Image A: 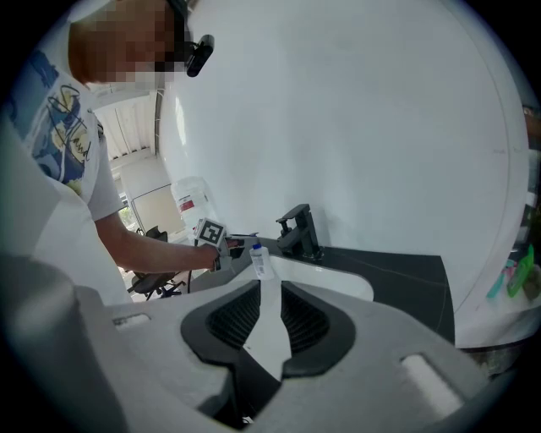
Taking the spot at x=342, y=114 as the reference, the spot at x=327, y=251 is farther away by 17.3 cm.
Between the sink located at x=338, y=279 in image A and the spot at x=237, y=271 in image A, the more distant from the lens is the spot at x=237, y=271 in image A.
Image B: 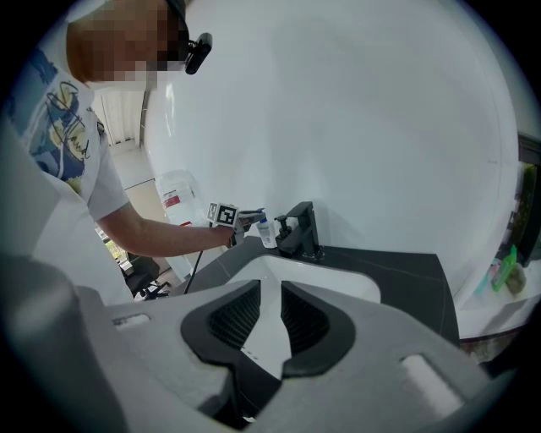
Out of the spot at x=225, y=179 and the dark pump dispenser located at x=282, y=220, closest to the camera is the dark pump dispenser located at x=282, y=220.
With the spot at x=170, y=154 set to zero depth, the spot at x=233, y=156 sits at -45.8 cm.
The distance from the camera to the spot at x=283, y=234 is 45.1 cm.
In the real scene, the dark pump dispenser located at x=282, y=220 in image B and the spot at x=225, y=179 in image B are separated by 39.3 cm, point to point.
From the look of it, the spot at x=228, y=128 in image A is 52.3 cm from the camera.
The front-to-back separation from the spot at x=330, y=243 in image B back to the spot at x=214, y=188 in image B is 30.2 cm.
